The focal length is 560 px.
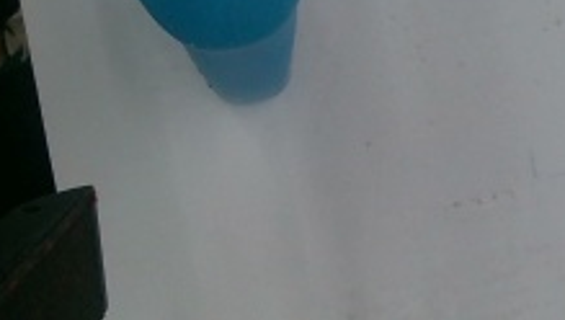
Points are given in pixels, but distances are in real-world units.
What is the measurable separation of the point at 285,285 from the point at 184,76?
122mm

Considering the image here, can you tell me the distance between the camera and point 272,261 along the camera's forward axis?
0.294 meters

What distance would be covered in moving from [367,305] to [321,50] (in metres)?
0.137

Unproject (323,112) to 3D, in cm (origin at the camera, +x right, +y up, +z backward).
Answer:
(2.2, 2.5, -29.6)

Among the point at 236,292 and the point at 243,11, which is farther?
the point at 236,292

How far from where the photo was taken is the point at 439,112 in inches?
11.63

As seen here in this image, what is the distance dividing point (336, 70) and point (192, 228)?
112 mm

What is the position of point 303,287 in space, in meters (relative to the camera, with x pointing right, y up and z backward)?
(0.011, -0.067, -0.293)

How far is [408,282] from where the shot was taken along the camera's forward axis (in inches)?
11.54

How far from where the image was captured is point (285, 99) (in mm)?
296

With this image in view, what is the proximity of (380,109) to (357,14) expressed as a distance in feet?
0.170

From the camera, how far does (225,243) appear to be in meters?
0.294

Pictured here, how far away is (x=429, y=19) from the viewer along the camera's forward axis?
29.6cm

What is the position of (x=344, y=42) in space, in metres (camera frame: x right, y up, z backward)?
(0.033, 0.062, -0.296)

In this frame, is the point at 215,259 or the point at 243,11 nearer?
the point at 243,11

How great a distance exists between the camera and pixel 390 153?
0.295 m

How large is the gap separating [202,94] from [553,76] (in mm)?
187

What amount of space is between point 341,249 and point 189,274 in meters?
0.081

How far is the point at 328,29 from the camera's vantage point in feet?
0.972

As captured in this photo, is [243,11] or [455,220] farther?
[455,220]

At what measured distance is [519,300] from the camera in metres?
0.293
